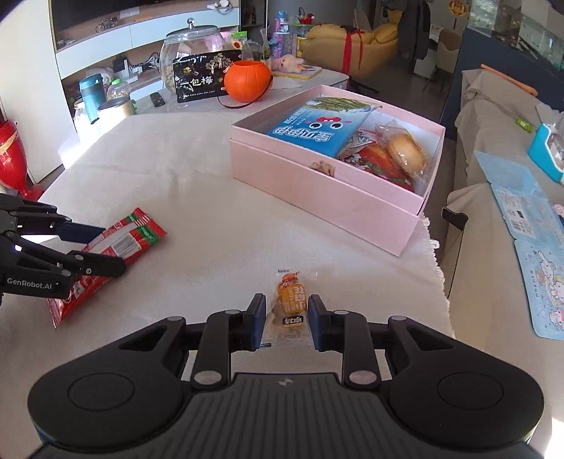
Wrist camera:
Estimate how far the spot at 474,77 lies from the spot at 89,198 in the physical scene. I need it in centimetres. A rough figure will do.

197 centimeters

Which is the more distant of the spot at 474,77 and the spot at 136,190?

the spot at 474,77

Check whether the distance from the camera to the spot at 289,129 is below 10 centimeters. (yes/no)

no

